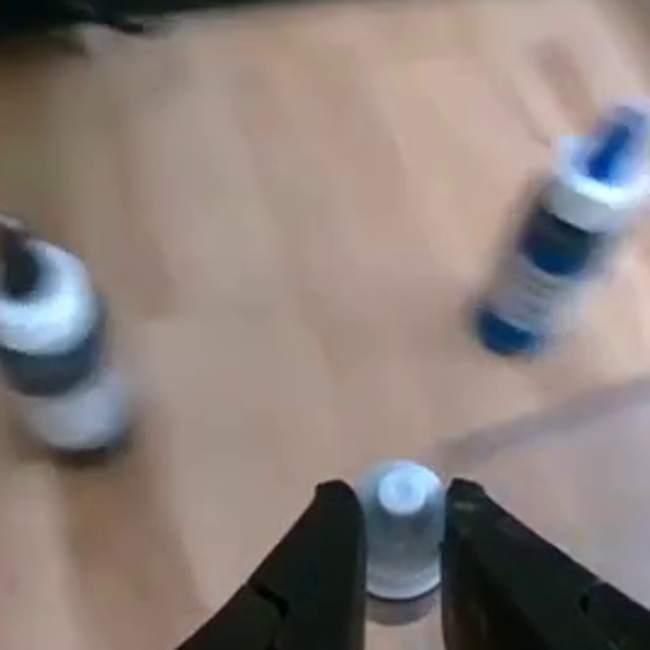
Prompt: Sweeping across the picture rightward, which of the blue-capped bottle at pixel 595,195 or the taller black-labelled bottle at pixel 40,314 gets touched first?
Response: The taller black-labelled bottle

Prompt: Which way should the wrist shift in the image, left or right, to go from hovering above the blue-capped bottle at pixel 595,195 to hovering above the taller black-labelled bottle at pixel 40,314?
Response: Left

